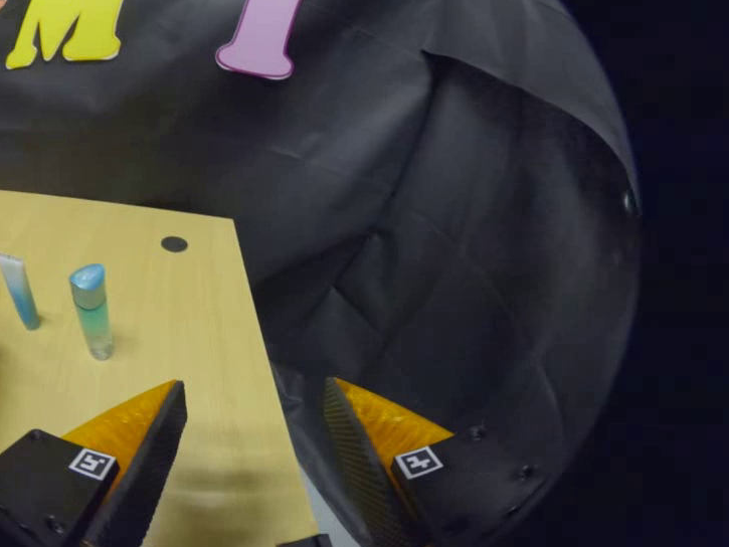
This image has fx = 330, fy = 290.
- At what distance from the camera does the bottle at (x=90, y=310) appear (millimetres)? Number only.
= 261
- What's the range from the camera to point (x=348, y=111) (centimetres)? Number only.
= 72.0
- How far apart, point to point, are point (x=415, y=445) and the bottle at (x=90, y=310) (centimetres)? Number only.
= 34.9
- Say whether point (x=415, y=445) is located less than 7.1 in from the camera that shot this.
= Yes
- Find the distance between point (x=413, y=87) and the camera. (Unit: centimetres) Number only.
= 75.1
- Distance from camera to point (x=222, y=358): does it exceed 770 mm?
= No
